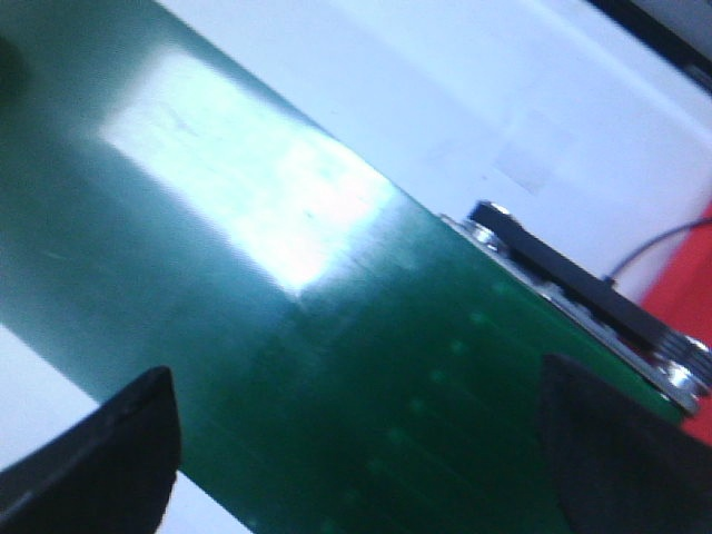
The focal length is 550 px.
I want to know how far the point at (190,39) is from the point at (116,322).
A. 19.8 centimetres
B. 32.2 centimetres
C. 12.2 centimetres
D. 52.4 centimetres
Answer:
C.
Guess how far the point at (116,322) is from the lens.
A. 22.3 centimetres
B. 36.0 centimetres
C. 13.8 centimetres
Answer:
A.
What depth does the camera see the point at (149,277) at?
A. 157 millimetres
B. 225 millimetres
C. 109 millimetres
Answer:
B.
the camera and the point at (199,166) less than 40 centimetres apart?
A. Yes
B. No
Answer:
A.
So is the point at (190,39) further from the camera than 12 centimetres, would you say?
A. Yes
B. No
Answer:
A.
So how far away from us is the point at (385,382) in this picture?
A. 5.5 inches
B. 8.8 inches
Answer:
B.
